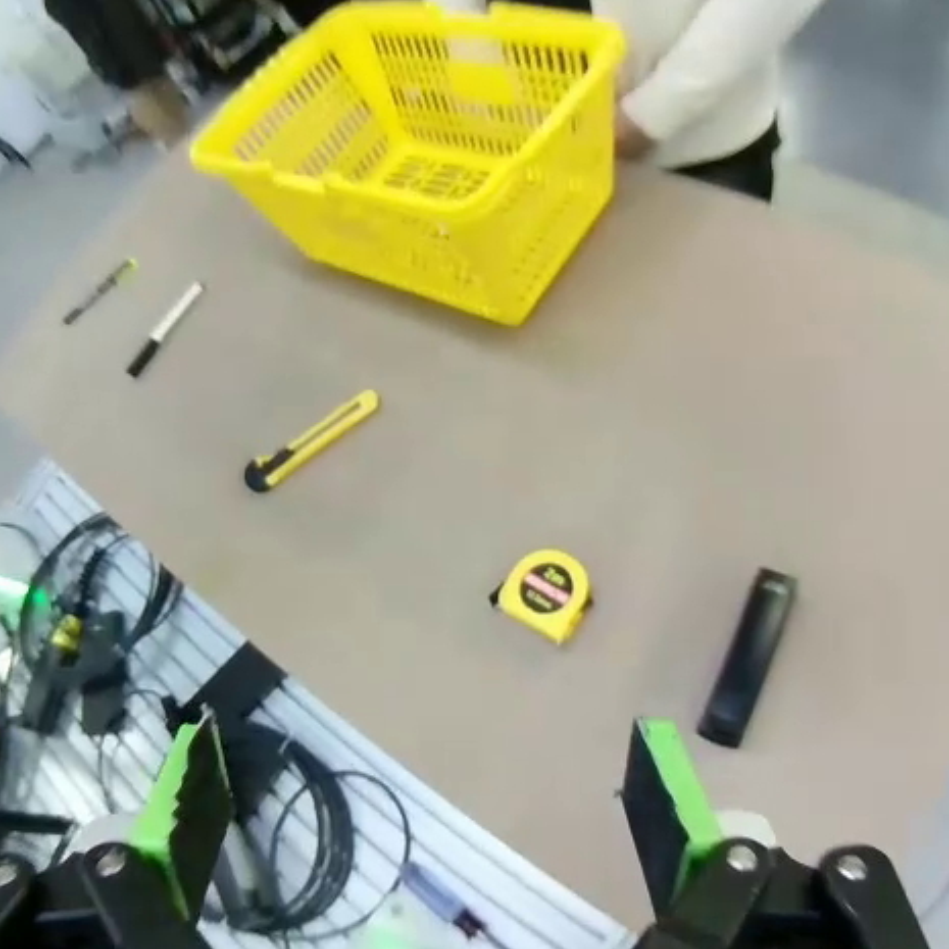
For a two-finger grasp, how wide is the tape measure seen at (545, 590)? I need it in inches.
2.4 inches.

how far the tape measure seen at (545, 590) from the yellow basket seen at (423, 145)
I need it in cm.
54.3 centimeters.

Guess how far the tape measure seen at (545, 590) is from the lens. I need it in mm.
522 millimeters.

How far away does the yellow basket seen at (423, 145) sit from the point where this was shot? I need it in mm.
780 millimeters.

